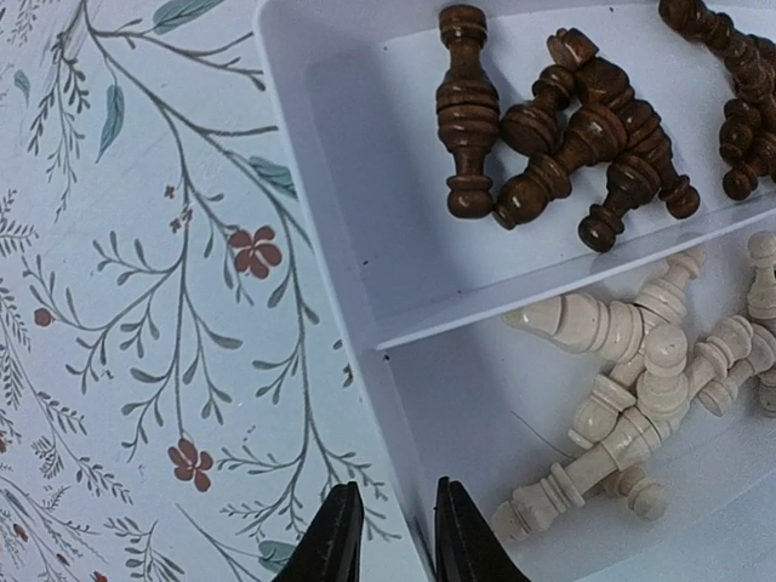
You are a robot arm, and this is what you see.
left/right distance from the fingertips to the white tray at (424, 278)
0.008 m to the right, approximately.
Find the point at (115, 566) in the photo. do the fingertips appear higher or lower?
The fingertips are higher in the photo.
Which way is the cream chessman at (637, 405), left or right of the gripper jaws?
Right, judging by the image.
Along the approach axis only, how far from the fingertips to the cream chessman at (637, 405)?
0.019 m forward.
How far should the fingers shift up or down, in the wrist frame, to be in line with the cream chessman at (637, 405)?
0.010 m up in the wrist view.
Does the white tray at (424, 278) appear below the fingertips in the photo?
No.
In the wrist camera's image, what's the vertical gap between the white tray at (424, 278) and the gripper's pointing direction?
Should be 0.042 m up.
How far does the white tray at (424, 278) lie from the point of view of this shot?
Maybe 0.113 m.
